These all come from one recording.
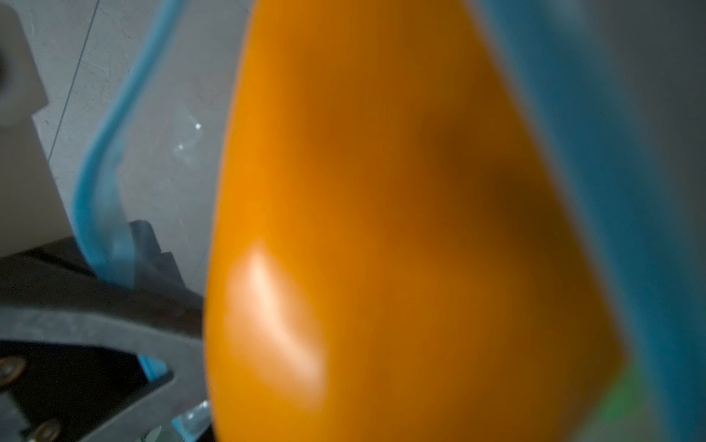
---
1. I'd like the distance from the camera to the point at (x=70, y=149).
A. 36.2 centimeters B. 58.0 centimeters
A
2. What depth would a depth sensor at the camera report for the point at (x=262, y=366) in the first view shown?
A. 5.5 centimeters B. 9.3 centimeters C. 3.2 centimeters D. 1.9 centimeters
A
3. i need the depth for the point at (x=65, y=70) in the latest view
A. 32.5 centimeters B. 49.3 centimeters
A
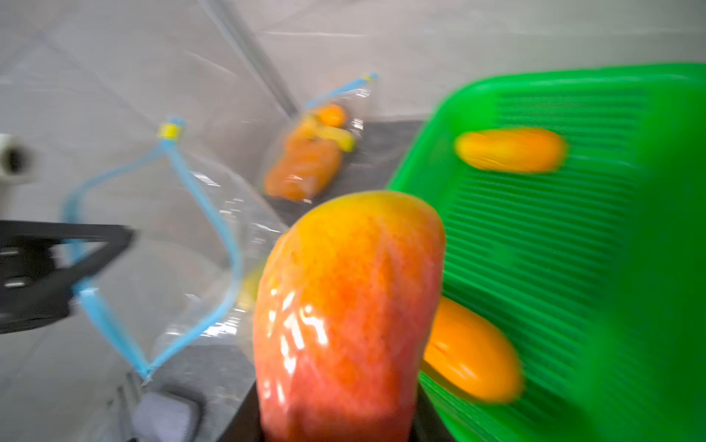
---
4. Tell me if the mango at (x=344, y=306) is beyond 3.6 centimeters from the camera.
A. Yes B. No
A
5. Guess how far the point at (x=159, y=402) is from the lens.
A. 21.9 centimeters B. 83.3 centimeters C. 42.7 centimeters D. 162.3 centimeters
C
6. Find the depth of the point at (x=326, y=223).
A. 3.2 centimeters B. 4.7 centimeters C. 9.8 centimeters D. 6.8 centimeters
D
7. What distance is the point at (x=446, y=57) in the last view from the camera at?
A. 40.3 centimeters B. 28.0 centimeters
A
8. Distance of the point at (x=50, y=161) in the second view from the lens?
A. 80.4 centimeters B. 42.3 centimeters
B
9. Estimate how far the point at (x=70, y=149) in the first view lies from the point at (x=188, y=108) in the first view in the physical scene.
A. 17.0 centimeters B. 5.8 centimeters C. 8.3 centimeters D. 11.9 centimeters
A
